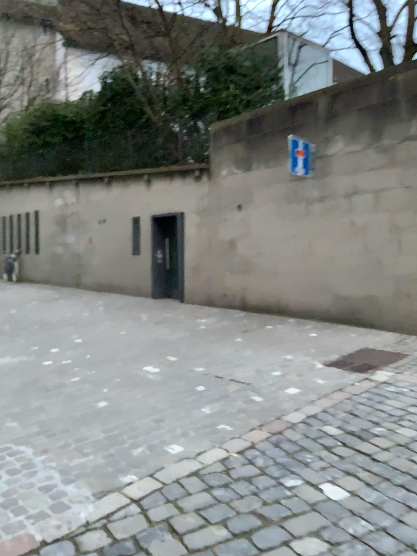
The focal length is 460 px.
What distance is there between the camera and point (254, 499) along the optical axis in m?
2.32

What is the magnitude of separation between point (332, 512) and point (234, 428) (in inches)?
41.9

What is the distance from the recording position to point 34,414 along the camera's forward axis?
351cm

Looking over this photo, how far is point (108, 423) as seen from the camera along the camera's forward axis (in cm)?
329

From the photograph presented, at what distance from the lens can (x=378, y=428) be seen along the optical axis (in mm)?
3127

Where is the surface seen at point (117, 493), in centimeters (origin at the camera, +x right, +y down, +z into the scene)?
(-47, 115, 240)

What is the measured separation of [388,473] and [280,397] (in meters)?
1.28

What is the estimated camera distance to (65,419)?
3.40 meters

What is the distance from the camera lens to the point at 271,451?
9.32ft

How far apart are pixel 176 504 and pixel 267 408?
1.38 meters

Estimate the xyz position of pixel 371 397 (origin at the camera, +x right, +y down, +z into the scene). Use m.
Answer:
(1.31, 1.00, 3.68)

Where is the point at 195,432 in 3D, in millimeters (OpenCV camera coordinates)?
(-82, 1079, 3111)

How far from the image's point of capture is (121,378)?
14.3 ft

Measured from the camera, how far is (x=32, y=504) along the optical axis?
2.32 meters

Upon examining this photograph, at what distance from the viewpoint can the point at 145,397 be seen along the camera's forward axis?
3799 millimetres
